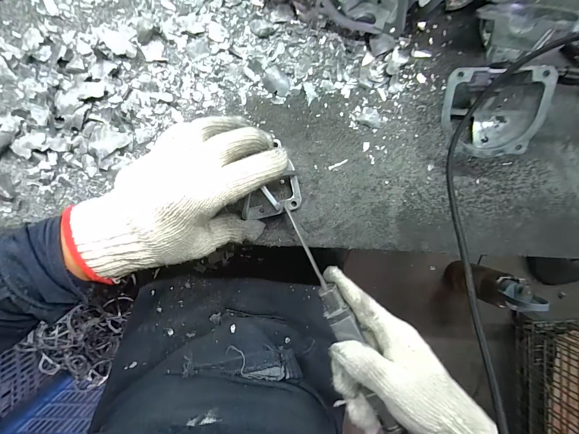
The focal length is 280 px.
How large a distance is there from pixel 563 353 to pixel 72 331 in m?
1.564

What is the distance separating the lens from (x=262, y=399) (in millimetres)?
287

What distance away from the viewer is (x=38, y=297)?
0.701ft

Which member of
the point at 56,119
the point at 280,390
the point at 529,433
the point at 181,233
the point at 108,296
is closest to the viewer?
the point at 181,233

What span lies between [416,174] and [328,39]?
167mm

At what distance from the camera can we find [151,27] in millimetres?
274

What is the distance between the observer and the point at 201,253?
0.251 m

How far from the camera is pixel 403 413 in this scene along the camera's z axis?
23.4cm

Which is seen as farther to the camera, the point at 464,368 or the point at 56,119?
the point at 464,368

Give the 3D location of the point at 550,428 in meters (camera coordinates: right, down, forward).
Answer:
(0.930, 0.756, 0.995)

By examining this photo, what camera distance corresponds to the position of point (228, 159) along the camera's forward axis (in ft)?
0.756

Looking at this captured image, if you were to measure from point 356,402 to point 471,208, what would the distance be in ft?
0.759

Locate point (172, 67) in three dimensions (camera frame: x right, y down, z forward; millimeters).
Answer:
(-118, -151, 280)

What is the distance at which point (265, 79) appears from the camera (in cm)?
28.2

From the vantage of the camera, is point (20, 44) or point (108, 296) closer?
point (20, 44)

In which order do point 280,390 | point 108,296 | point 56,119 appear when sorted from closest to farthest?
1. point 56,119
2. point 280,390
3. point 108,296

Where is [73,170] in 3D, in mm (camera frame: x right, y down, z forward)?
(-214, -46, 277)

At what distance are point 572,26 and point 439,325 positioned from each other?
47.43 inches

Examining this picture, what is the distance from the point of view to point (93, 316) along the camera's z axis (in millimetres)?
795

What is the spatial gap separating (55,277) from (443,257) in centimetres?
120.2

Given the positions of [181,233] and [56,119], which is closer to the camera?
[181,233]

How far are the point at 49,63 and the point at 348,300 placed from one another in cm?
37.4

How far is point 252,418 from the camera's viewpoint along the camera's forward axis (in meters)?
0.266
